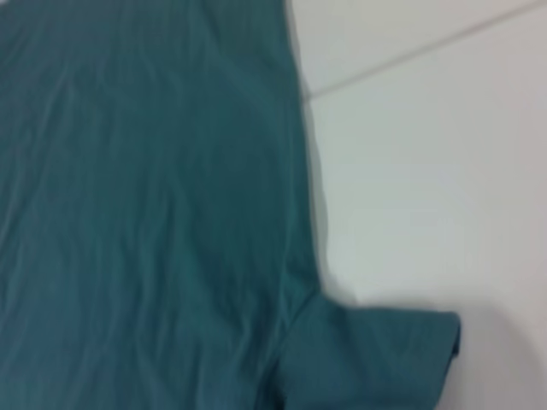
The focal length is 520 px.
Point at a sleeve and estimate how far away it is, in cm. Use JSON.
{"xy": [346, 359], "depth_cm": 26.1}
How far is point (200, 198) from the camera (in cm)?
35.4
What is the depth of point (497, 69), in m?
0.30
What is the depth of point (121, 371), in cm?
31.7
